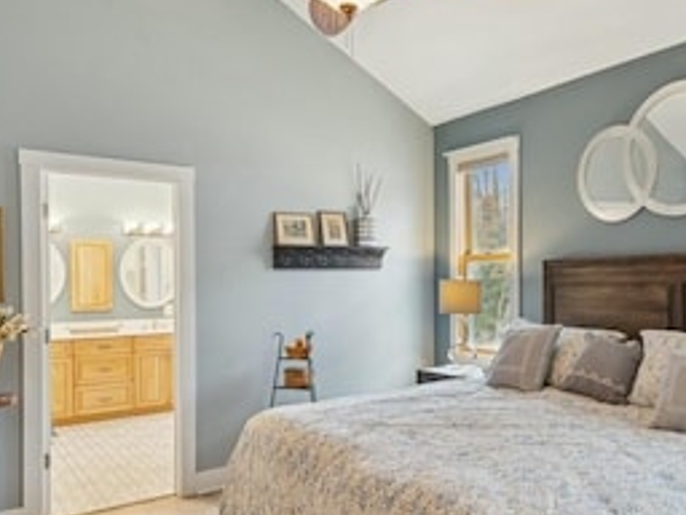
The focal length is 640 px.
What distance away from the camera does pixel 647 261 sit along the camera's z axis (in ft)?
11.5

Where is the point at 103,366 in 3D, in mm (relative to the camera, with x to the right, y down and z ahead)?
(-2267, 1120, 7112)

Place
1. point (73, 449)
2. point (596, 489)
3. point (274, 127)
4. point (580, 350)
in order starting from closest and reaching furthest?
point (596, 489) < point (580, 350) < point (274, 127) < point (73, 449)

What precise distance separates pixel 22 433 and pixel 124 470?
4.19ft

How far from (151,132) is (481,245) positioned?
2472mm

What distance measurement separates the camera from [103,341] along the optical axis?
7.11 m

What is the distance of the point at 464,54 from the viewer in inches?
176

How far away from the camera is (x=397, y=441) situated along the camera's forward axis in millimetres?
2395

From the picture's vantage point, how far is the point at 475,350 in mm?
5068

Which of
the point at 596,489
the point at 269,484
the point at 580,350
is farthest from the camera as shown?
the point at 580,350

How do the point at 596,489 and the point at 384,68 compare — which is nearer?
the point at 596,489

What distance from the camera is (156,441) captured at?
20.0 ft

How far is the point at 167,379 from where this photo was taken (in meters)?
7.57

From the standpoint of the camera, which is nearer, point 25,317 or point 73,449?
point 25,317

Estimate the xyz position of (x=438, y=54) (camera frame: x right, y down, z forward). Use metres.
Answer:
(0.74, -1.44, 4.63)

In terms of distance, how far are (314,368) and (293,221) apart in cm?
111

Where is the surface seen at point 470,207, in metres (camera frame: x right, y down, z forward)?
(1.11, -0.40, 5.25)

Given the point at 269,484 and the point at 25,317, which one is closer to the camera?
the point at 269,484

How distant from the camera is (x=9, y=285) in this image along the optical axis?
4.08 metres

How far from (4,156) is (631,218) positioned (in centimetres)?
363

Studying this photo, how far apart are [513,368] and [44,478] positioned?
2.78m

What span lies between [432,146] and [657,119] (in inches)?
87.9

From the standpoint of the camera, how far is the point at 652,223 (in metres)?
3.59
